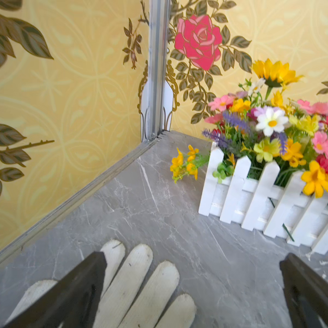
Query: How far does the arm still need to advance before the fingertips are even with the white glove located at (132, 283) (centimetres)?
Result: Approx. 6.1 cm
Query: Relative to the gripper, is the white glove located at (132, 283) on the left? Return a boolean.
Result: True
